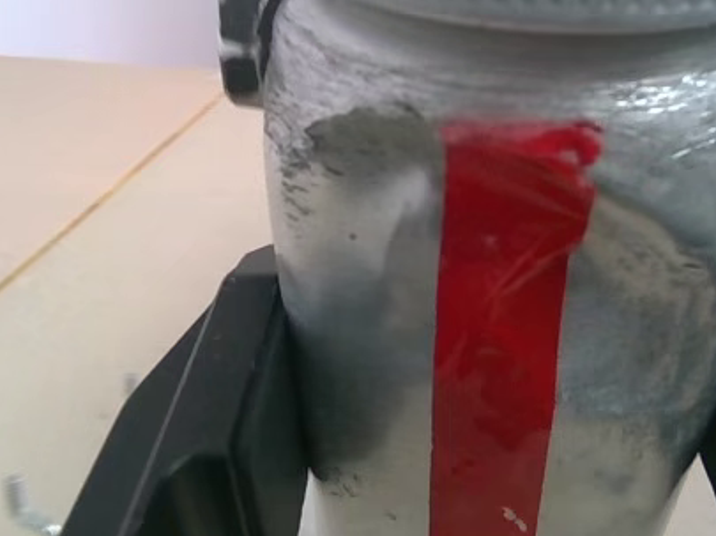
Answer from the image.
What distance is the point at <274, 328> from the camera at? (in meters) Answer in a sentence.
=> The distance from the camera to the point at <274, 328> is 0.072 meters.
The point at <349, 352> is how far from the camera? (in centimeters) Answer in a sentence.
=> The depth of the point at <349, 352> is 6.9 centimeters.
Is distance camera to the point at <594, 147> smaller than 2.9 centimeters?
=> No.
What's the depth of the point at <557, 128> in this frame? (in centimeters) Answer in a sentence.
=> Measured from the camera, the point at <557, 128> is 5.3 centimeters away.
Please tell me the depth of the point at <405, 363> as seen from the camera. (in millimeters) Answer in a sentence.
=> From the viewpoint of this photo, the point at <405, 363> is 66 millimeters away.
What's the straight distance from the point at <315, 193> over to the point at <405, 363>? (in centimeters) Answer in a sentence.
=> The distance separating the point at <315, 193> and the point at <405, 363> is roughly 1.8 centimeters.
